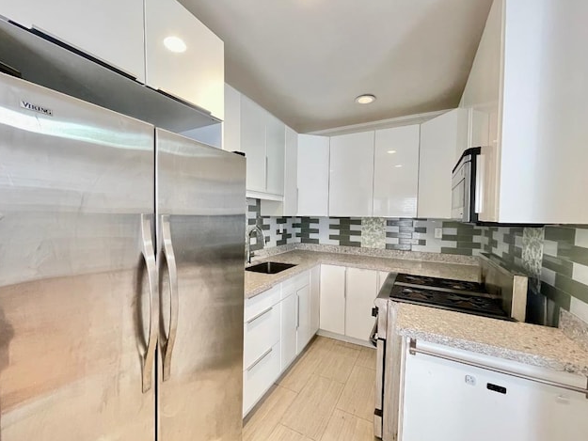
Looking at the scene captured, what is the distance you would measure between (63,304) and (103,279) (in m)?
0.10

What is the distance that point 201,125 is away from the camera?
137 centimetres

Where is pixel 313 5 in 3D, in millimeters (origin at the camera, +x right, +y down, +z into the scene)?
(92, -1026, 1205)

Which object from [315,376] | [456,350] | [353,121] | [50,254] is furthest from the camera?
[353,121]

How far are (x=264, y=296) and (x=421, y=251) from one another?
185 cm

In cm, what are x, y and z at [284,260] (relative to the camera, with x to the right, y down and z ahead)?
(-10, 41, 255)

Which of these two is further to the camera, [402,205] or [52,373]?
[402,205]

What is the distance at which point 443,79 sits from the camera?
1.84 m

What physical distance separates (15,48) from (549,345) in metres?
2.00

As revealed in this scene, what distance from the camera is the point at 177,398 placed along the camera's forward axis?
923mm

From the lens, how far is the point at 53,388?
603mm

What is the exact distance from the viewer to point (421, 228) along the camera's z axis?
2.67 m

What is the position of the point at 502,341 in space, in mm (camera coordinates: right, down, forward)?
(776, 453, 937)

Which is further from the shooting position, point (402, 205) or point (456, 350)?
point (402, 205)

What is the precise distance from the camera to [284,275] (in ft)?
6.15

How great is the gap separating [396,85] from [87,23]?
1.88 meters

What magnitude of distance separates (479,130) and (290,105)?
62.4 inches

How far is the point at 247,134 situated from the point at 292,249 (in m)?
1.67

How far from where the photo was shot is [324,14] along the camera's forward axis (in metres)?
1.26

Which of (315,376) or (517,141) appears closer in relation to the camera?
(517,141)

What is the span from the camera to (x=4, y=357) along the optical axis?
0.52 metres

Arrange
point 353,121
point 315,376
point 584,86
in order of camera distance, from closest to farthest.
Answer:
point 584,86 → point 315,376 → point 353,121

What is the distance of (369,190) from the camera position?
8.25 feet
